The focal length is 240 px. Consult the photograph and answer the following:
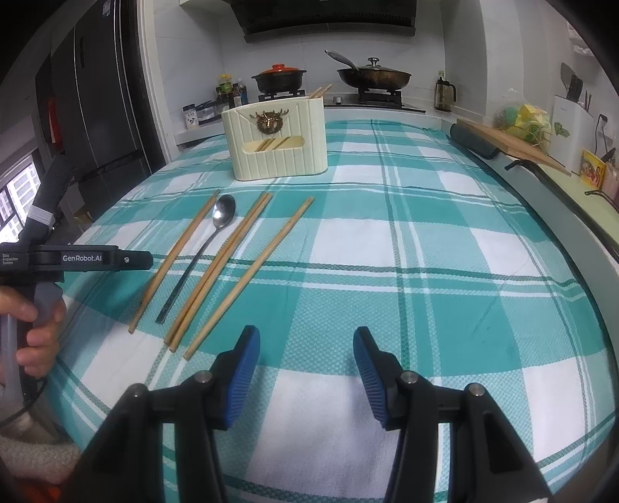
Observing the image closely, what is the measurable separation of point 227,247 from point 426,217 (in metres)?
0.222

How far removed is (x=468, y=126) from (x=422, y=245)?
19.17 inches

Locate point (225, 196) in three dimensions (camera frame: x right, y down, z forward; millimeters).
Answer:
(-98, -87, 273)

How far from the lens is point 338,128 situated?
62.8 centimetres

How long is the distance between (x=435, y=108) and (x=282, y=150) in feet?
3.582

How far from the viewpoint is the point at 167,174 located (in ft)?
1.646

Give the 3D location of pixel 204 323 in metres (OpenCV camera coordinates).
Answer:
(-0.077, 0.043, 0.168)

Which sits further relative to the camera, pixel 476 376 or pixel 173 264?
pixel 173 264

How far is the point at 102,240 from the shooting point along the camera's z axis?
0.302 metres

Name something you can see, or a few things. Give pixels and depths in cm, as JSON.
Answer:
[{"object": "silver metal spoon", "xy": [224, 210], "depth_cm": 26.6}, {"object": "cream ribbed utensil holder", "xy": [276, 139], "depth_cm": 31.9}]

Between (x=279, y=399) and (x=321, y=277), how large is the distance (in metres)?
0.103

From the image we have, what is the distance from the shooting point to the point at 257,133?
311mm

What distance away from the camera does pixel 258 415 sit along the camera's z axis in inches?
4.56

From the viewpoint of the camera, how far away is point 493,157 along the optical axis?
321 mm

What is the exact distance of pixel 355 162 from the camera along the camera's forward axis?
0.388 m

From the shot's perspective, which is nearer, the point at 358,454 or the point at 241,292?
the point at 358,454

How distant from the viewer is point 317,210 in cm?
27.3

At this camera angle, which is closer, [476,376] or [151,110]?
[476,376]
